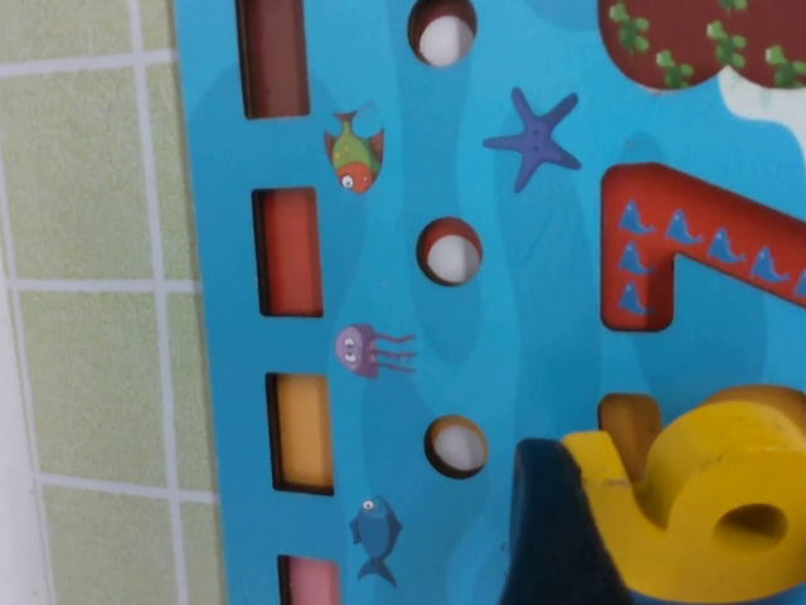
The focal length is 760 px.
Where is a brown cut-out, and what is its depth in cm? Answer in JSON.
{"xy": [270, 24], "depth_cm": 14.4}
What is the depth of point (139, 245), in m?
0.17
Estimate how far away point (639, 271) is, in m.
0.13
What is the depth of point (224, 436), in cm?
15.8
